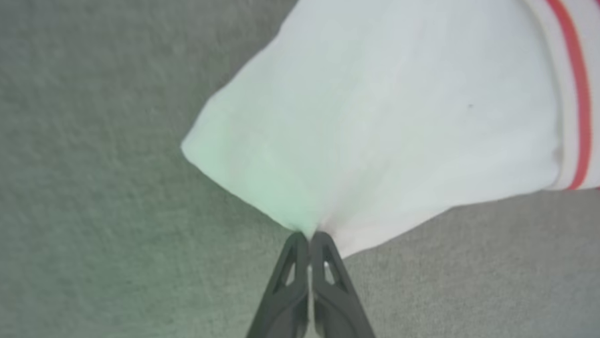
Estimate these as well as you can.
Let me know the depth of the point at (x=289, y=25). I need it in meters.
0.108 m.
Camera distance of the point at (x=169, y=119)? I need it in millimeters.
107 mm.
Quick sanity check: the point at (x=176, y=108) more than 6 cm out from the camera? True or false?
True.
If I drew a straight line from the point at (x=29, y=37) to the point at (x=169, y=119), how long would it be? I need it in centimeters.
4.1 cm.
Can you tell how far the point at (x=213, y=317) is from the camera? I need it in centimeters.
12.5 cm.
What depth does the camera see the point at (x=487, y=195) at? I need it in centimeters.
14.4 cm.
